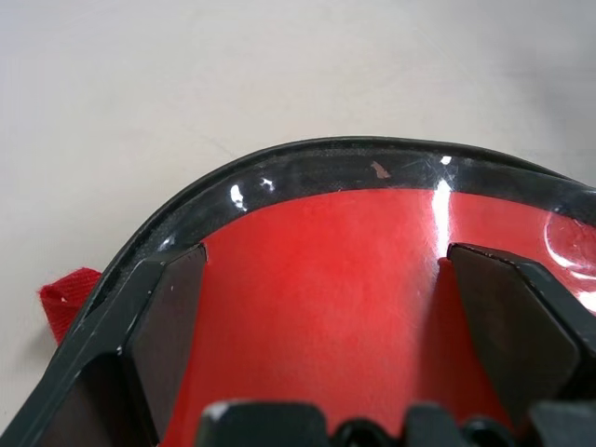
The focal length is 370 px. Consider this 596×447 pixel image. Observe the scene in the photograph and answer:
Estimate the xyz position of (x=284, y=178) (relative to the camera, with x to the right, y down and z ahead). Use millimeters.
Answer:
(-4, -15, 122)

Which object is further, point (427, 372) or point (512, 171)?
point (512, 171)

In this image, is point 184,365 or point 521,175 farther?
point 521,175

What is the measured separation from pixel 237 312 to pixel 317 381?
1.11 inches

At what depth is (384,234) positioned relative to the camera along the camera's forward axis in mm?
109

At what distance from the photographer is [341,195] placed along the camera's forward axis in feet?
0.384

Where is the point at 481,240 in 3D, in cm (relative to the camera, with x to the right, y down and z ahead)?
(5.7, 0.5, 11.3)

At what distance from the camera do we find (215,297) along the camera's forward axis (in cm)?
10.5

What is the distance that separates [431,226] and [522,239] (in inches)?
1.20

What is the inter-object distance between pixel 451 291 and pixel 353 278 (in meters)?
0.028

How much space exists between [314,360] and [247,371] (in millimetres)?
17

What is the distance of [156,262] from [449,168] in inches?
3.96

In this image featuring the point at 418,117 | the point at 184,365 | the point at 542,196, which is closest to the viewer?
the point at 184,365

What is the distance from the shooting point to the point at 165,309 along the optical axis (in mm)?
71

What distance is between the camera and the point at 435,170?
0.417 feet

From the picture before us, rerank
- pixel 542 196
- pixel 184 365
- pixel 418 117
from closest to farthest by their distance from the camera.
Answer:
pixel 184 365 < pixel 542 196 < pixel 418 117

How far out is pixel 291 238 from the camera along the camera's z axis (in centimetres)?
10.8

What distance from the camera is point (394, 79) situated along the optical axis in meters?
0.189

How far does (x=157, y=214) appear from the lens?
118 millimetres

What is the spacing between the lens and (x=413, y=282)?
0.105 meters

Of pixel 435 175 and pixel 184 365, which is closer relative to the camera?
pixel 184 365

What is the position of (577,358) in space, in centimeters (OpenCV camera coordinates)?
(4.5, 2.2, 5.8)
